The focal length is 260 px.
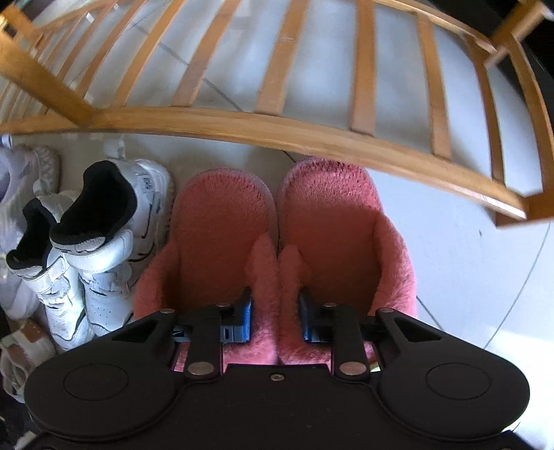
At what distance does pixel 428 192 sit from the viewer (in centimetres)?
18.6

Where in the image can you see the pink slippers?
[222,242]

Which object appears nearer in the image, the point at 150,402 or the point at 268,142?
the point at 150,402

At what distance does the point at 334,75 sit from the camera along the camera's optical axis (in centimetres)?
20.5

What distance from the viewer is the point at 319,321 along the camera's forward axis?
9.0 cm

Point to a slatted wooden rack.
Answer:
[312, 132]

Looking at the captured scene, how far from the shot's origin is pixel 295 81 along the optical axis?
209mm

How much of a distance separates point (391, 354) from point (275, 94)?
0.598 feet

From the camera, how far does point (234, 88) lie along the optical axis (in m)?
0.214

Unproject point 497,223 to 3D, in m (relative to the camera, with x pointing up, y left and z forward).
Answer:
(0.008, -0.209, 0.180)

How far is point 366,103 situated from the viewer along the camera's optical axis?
0.173 m

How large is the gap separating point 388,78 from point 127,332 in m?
0.265

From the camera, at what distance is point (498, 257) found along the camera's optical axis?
18.0 cm

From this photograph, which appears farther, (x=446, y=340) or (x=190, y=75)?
(x=190, y=75)

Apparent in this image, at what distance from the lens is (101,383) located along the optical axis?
0.133 ft

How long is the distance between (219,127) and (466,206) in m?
0.212

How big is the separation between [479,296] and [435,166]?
0.131 m

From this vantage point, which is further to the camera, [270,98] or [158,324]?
[270,98]

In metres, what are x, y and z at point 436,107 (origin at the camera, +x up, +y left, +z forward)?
(0.103, -0.132, 0.168)
